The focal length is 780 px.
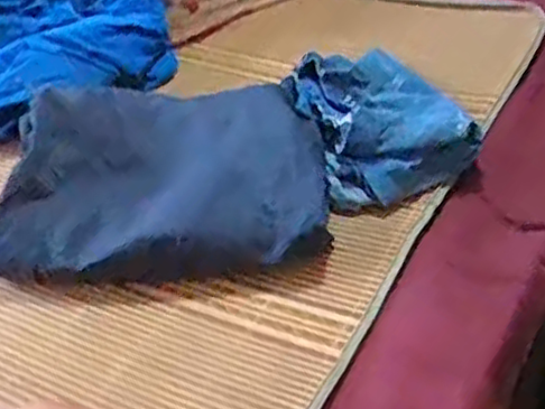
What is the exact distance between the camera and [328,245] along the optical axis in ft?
2.196

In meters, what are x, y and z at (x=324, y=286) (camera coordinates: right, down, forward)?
(0.043, 0.068, 0.644)

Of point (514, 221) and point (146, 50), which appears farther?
point (146, 50)

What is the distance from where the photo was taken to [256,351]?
60.7 cm

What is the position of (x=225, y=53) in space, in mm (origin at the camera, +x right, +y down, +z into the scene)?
(-56, -182, 944)

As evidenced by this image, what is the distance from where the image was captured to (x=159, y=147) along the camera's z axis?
742mm

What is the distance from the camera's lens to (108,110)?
2.521ft

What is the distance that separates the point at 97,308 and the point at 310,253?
183 millimetres

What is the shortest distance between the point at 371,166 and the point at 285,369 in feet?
0.692

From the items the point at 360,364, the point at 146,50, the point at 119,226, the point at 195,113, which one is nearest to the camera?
the point at 360,364

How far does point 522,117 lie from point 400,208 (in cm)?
32.7

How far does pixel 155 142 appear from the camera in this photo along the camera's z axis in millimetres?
747

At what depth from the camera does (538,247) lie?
2.199 feet

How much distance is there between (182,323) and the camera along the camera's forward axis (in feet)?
2.091

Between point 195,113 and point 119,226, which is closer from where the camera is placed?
point 119,226

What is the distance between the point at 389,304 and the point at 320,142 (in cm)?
18.5

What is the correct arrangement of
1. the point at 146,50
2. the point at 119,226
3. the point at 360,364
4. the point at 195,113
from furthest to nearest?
the point at 146,50 → the point at 195,113 → the point at 119,226 → the point at 360,364

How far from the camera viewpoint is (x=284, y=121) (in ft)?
2.520

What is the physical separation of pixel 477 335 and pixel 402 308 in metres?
0.072

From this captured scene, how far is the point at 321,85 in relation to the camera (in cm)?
77.8

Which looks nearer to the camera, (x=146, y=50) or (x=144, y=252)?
(x=144, y=252)

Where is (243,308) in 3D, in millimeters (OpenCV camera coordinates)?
(-23, 86, 641)

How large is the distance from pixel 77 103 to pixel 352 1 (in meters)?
0.445
